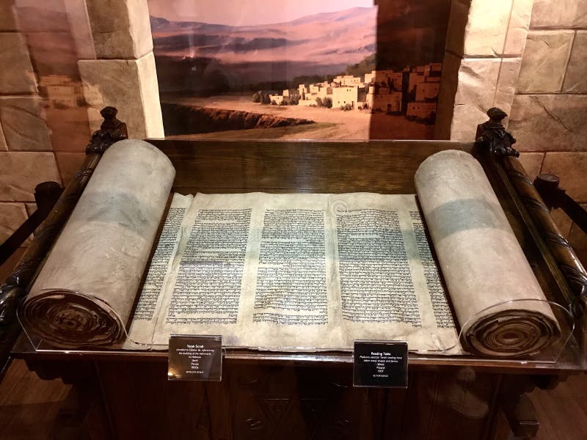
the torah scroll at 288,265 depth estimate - 155.2 cm
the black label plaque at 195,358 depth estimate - 134.0 cm
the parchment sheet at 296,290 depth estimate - 148.8 cm
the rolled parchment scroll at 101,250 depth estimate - 142.5 cm
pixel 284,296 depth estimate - 147.1 cm
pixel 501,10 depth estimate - 189.1 cm
